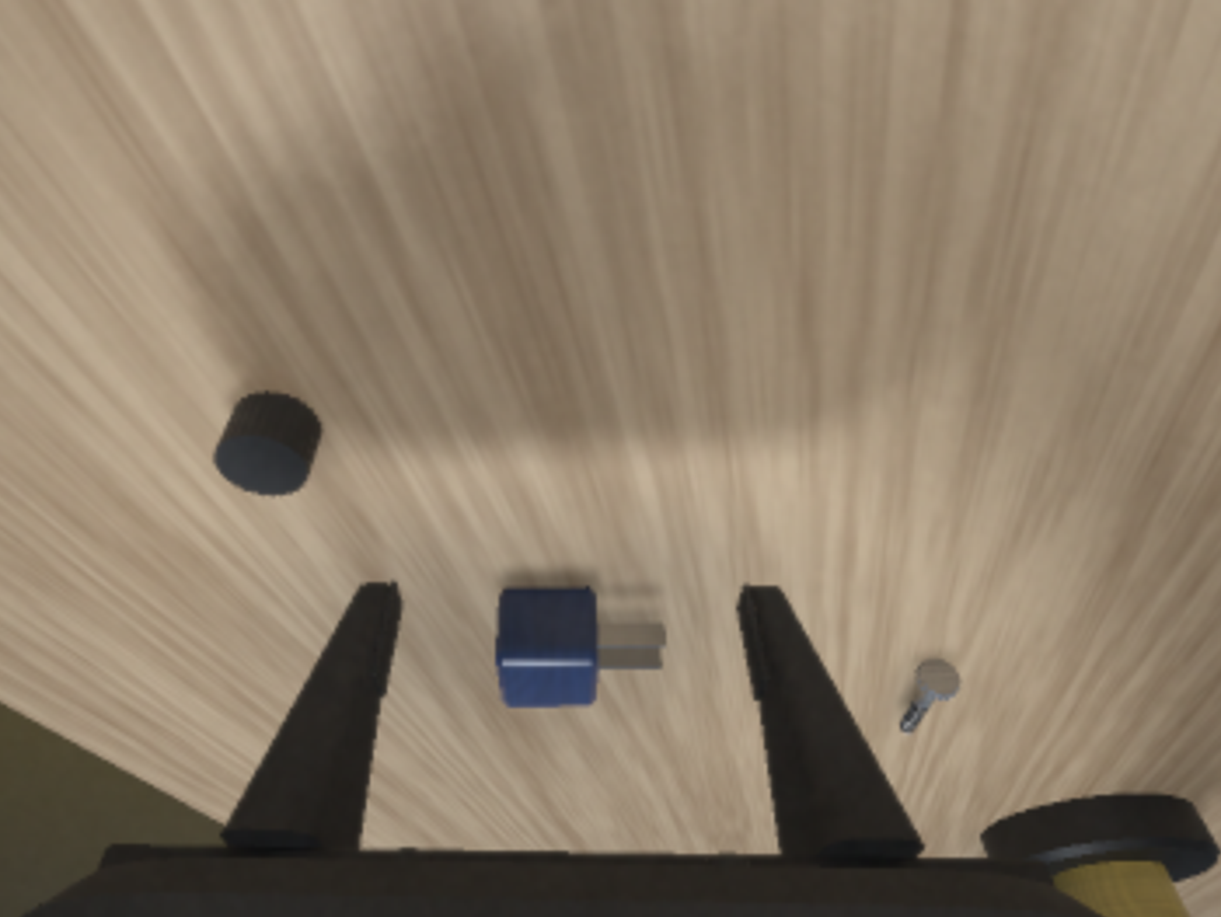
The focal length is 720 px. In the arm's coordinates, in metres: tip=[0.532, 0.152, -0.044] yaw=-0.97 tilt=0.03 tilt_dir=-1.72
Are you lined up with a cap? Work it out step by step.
Cap: pixel (270, 444)
Where the gripper would land: (565, 442)
Error right in the image ≈ -0.056 m
Error up in the image ≈ 0.013 m
Image right, in the arm's axes = (cos(yaw), sin(yaw)) = (cos(-0.97), sin(-0.97)) = (0.565, -0.825)
Image up, in the arm's axes = (-sin(yaw), cos(yaw)) = (0.825, 0.565)
Move = error right × image right + error up × image up = -0.056 × (0.565, -0.825) + 0.013 × (0.825, 0.565) = (-0.021, 0.054) m
Target = tip + move = (0.532, 0.152) + (-0.021, 0.054) = (0.511, 0.206) m
Length of the move = √((-0.021)² + 0.054²) = 0.058 m
Lined up (within 0.02 m)? 0.058 ≥ 0.02, so no
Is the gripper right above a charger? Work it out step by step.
Charger: pixel (563, 646)
Where the gripper would land: (565, 442)
Error right in the image ≈ -0.001 m
Error up in the image ≈ -0.053 m
Image right, in the arm's axes = (cos(yaw), sin(yaw)) = (cos(-0.97), sin(-0.97)) = (0.565, -0.825)
Image up, in the arm's axes = (-sin(yaw), cos(yaw)) = (0.825, 0.565)
Move = error right × image right + error up × image up = -0.001 × (0.565, -0.825) + (-0.053) × (0.825, 0.565) = (-0.044, -0.029) m
Target = tip + move = (0.532, 0.152) + (-0.044, -0.029) = (0.488, 0.123) m
Length of the move = √((-0.044)² + (-0.029)²) = 0.053 m
Lined up (within 0.02 m)? 0.053 ≥ 0.02, so no
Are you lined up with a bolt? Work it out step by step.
Bolt: pixel (933, 681)
Where the gripper would land: (565, 442)
Error right in the image ≈ 0.111 m
Error up in the image ≈ -0.098 m
Image right, in the arm's axes = (cos(yaw), sin(yaw)) = (cos(-0.97), sin(-0.97)) = (0.565, -0.825)
Image up, in the arm's axes = (-sin(yaw), cos(yaw)) = (0.825, 0.565)
Move = error right × image right + error up × image up = 0.111 × (0.565, -0.825) + (-0.098) × (0.825, 0.565) = (-0.018, -0.147) m
Target = tip + move = (0.532, 0.152) + (-0.018, -0.147) = (0.514, 0.005) m
Length of the move = √((-0.018)² + (-0.147)²) = 0.148 m
Lined up (within 0.02 m)? 0.148 ≥ 0.02, so no
